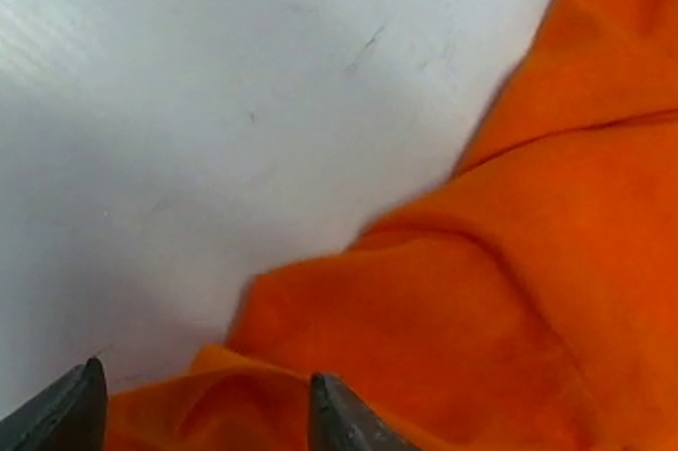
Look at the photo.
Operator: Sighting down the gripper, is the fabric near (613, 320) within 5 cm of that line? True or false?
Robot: false
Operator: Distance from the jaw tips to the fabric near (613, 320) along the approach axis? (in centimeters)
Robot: Approx. 3.9 cm.
